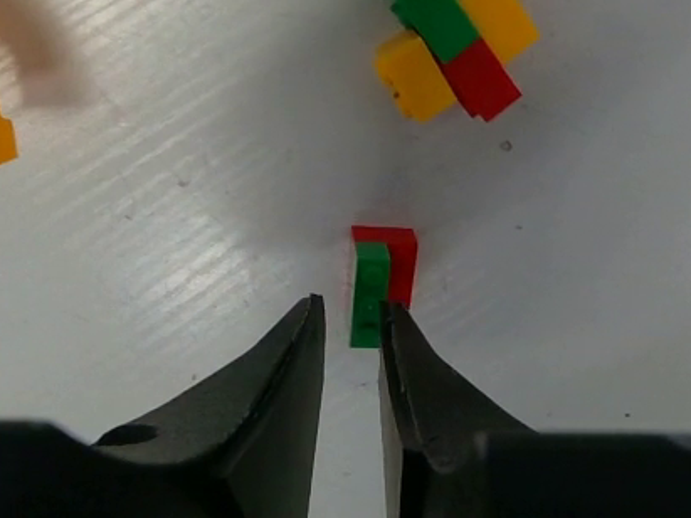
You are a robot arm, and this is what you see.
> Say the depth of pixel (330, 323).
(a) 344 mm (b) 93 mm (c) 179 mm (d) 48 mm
c
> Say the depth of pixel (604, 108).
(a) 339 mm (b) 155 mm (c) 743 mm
b
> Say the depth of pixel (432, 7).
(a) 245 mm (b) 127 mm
b
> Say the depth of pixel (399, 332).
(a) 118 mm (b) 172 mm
a
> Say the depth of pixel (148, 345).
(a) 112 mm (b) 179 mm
b
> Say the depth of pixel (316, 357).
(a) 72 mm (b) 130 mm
b
